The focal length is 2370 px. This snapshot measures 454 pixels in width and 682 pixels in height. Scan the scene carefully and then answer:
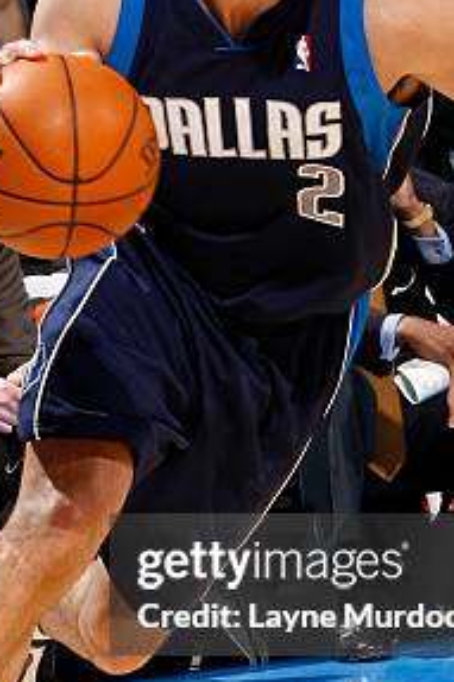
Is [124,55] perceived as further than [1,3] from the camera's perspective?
No

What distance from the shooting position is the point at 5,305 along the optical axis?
7162 millimetres

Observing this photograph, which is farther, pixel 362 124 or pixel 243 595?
pixel 243 595

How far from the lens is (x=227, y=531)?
4984 mm

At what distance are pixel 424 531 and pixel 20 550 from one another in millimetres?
4139

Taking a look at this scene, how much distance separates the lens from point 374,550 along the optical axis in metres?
8.00

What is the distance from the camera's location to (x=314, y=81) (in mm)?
4278

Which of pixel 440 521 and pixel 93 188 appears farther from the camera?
pixel 440 521

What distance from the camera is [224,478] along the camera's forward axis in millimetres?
4496

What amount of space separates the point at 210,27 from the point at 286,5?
0.47 ft

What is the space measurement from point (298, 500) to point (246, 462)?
337cm

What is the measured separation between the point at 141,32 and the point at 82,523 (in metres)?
0.91

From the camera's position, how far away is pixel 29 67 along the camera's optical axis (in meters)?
3.94

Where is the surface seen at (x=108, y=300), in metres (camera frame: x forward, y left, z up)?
(4.29, 0.21, 0.07)

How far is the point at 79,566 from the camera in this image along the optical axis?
4.05 meters

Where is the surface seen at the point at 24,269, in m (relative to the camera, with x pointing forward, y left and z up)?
(8.38, 0.71, 0.25)

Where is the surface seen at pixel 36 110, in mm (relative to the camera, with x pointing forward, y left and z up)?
(3892, 312, 378)

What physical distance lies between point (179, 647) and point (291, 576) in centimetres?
49

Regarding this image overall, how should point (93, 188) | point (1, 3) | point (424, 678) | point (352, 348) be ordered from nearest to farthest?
1. point (93, 188)
2. point (352, 348)
3. point (424, 678)
4. point (1, 3)

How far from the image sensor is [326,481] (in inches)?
306

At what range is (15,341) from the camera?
23.5 feet

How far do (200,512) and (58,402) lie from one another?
21.0 inches

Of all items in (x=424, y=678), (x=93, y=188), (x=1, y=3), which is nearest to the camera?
(x=93, y=188)
